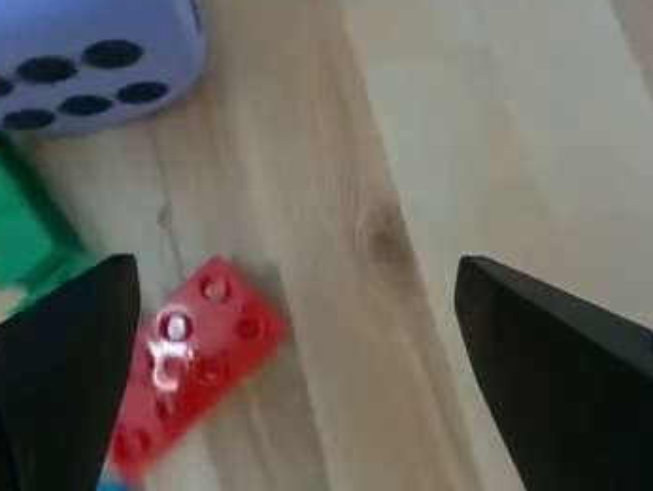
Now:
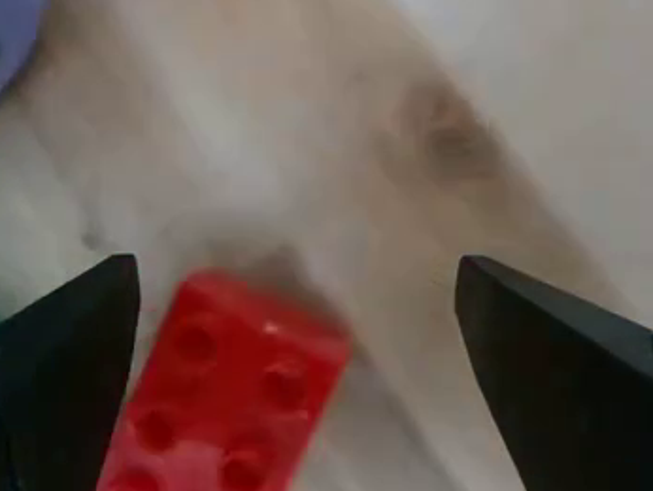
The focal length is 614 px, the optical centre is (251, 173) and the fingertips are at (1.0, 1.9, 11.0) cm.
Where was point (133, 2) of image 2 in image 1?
[243, 101]
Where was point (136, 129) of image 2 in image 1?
[217, 170]
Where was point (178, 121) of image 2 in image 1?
[243, 177]
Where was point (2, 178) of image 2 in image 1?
[121, 162]
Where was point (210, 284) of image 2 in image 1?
[228, 265]
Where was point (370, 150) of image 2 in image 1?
[342, 230]
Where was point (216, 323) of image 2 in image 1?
[223, 285]
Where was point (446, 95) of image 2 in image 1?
[394, 216]
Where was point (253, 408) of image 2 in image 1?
[226, 336]
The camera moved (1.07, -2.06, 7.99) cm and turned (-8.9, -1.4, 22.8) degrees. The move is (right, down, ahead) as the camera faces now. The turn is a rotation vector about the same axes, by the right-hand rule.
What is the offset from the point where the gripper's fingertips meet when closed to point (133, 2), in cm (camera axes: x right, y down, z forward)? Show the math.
Same point in image 1: (243, 101)
Lens distortion: small
Without the rotation = (243, 101) rotated by (8.9, 1.4, -22.8) degrees = (210, 10)
Parallax in x = 210 − 133 = 77 px
Pixels from centre = 210 − 251 = -41 px
Depth = (focal length × move right − pixels from centre × move ahead) / parallax = (614 × 1.07 − (-41) × 7.99) / 77 = (656.98 − (-327.59)) / 77 = 984.57 / 77 = 12.8 cm
Right of the camera = (x − centre x) × depth / focal length = (133 − 251) × 12.8 / 614 = -2.5 cm
Down from the camera = (y − centre y) × depth / focal length = (2 − 173) × 12.8 / 614 = -3.6 cm
From the fingertips = (right, down, depth) − fingertips = (-2.5, -3.6, 12.8) − (1.0, 1.9, 11.0) = (-3.5, -5.5, 1.8) cm
Between the fingers? no
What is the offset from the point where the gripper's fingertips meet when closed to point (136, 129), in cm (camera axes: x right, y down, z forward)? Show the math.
Same point in image 1: (217, 170)
Lens distortion: small
Without the rotation = (217, 170) rotated by (8.9, 1.4, -22.8) degrees = (214, 87)
Parallax in x = 214 − 136 = 78 px
Pixels from centre = 214 − 251 = -37 px
Depth = (focal length × move right − pixels from centre × move ahead) / parallax = (614 × 1.07 − (-37) × 7.99) / 78 = (656.98 − (-295.63)) / 78 = 952.61 / 78 = 12.2 cm
Right of the camera = (x − centre x) × depth / focal length = (136 − 251) × 12.2 / 614 = -2.3 cm
Down from the camera = (y − centre y) × depth / focal length = (129 − 173) × 12.2 / 614 = -0.9 cm
From the fingertips = (right, down, depth) − fingertips = (-2.3, -0.9, 12.2) − (1.0, 1.9, 11.0) = (-3.3, -2.8, 1.2) cm
Between the fingers? no
